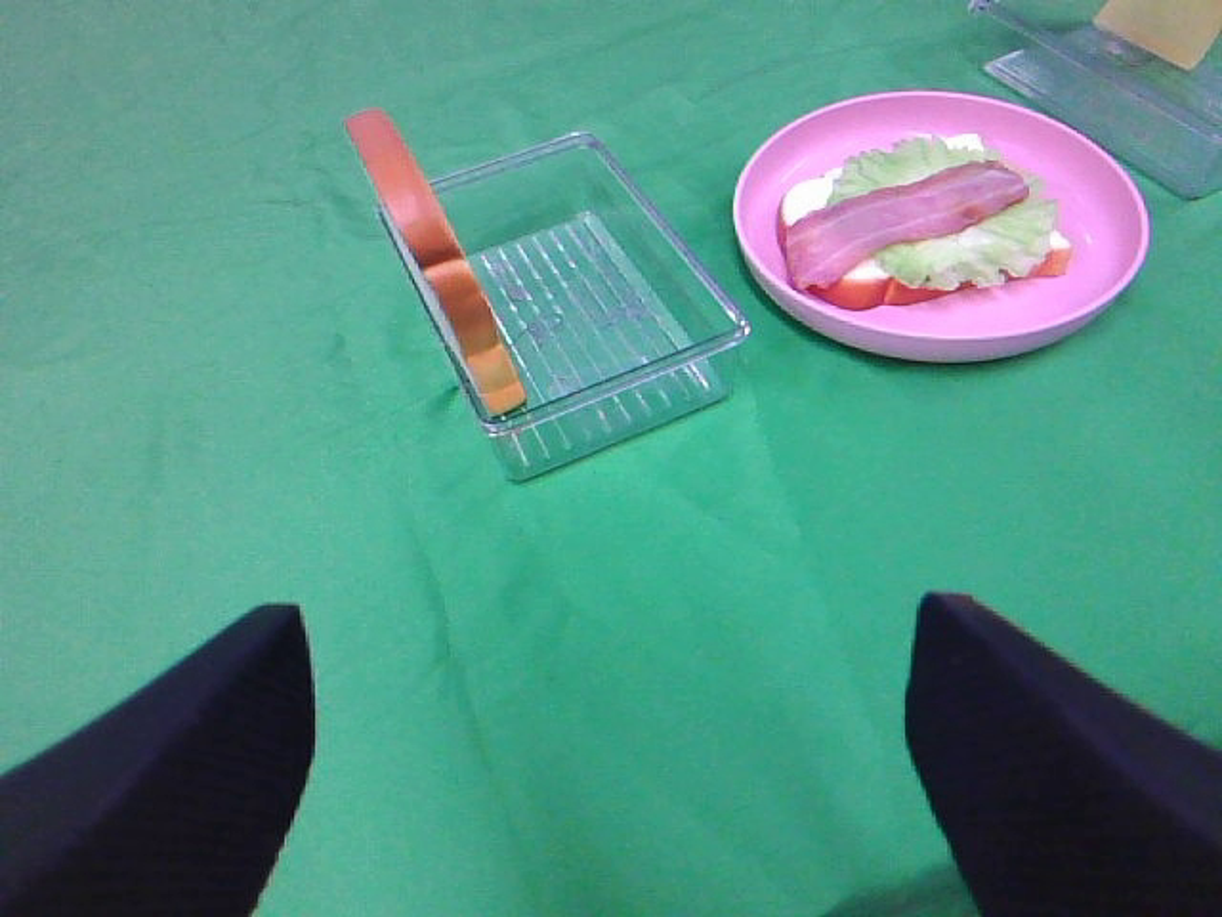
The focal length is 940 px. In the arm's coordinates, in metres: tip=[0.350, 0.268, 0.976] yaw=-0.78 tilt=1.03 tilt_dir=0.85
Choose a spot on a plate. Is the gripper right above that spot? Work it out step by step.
Plate: at (1020, 316)
Where the gripper would land: below the picture
Gap right in the picture ≈ 0.193 m
Gap up in the picture ≈ 0.291 m
Picture right, in the arm's axes = (cos(yaw), sin(yaw)) = (cos(-0.78), sin(-0.78)) = (0.711, -0.703)
Picture up, in the arm's axes = (-sin(yaw), cos(yaw)) = (0.703, 0.711)
Move = gap right × picture right + gap up × picture up = 0.193 × (0.711, -0.703) + 0.291 × (0.703, 0.711) = (0.342, 0.071) m
New position = tip + move = (0.350, 0.268) + (0.342, 0.071) = (0.692, 0.339) m
Length of the move = √(0.342² + 0.071²) = 0.349 m
Lined up (within 0.02 m)? 0.349 ≥ 0.02, so no
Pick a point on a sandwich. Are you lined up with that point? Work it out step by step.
Sandwich: at (927, 218)
Where the gripper would land: below the picture
Gap right in the picture ≈ 0.147 m
Gap up in the picture ≈ 0.329 m
Picture right, in the arm's axes = (cos(yaw), sin(yaw)) = (cos(-0.78), sin(-0.78)) = (0.711, -0.703)
Picture up, in the arm's axes = (-sin(yaw), cos(yaw)) = (0.703, 0.711)
Move = gap right × picture right + gap up × picture up = 0.147 × (0.711, -0.703) + 0.329 × (0.703, 0.711) = (0.336, 0.131) m
New position = tip + move = (0.350, 0.268) + (0.336, 0.131) = (0.686, 0.399) m
Length of the move = √(0.336² + 0.131²) = 0.361 m
Lined up (within 0.02 m)? 0.361 ≥ 0.02, so no
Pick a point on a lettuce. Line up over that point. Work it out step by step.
Lettuce: at (1003, 247)
Where the gripper would land: below the picture
Gap right in the picture ≈ 0.188 m
Gap up in the picture ≈ 0.321 m
Picture right, in the arm's axes = (cos(yaw), sin(yaw)) = (cos(-0.78), sin(-0.78)) = (0.711, -0.703)
Picture up, in the arm's axes = (-sin(yaw), cos(yaw)) = (0.703, 0.711)
Move = gap right × picture right + gap up × picture up = 0.188 × (0.711, -0.703) + 0.321 × (0.703, 0.711) = (0.359, 0.096) m
New position = tip + move = (0.350, 0.268) + (0.359, 0.096) = (0.709, 0.364) m
Length of the move = √(0.359² + 0.096²) = 0.372 m
Lined up already (within 0.02 m)? 0.372 ≥ 0.02, so no
